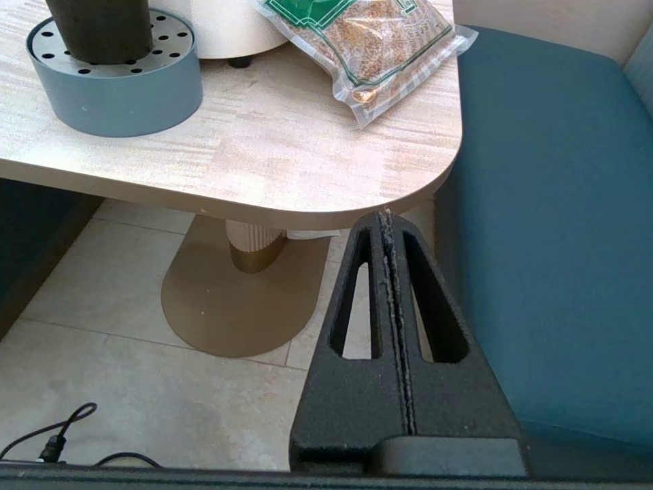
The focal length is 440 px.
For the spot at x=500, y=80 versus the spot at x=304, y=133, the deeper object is the spot at x=500, y=80.
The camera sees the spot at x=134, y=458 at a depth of 858 millimeters.
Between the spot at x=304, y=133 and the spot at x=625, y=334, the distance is 573 millimeters.
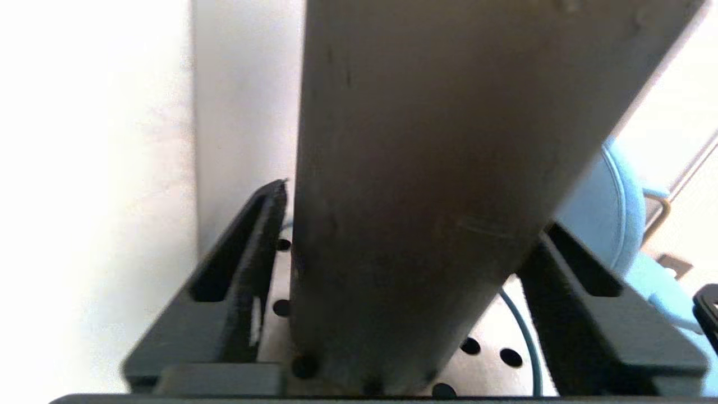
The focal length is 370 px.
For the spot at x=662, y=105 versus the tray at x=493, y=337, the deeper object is the spot at x=662, y=105.
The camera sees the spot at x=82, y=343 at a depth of 119 millimeters.
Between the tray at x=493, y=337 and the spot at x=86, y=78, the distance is 169 millimeters.
